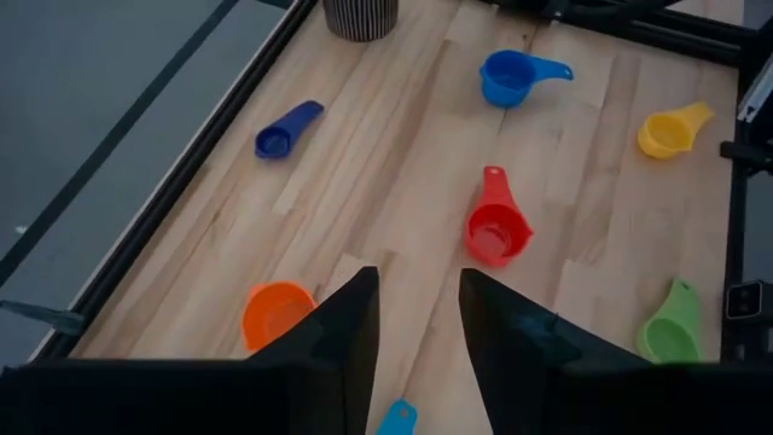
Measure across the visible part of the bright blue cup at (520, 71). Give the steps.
Physical span ~ 10.4 cm
Edge pixels: (482, 90), (546, 59)
Apparent span = sqrt((546 - 482)**2 + (90 - 59)**2) = 71 px
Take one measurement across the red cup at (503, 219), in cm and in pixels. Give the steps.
Physical span ~ 7.2 cm
Edge pixels: (473, 209), (530, 228)
Apparent span = sqrt((530 - 473)**2 + (228 - 209)**2) = 60 px
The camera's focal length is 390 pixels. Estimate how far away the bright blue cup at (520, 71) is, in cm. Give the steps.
Depth = focal length * physical span / apparent span = 390 * 10.4 / 71 = 57.1 cm
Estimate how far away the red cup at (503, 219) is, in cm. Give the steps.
Depth = focal length * physical span / apparent span = 390 * 7.2 / 60 = 46.8 cm
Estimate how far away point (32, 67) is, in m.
1.813
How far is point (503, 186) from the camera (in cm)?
50.9
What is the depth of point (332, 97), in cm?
62.3
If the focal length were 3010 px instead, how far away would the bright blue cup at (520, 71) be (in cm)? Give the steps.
Depth = focal length * physical span / apparent span = 3010 * 10.4 / 71 = 440.9 cm
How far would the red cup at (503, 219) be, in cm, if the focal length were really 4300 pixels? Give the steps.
Depth = focal length * physical span / apparent span = 4300 * 7.2 / 60 = 516.0 cm
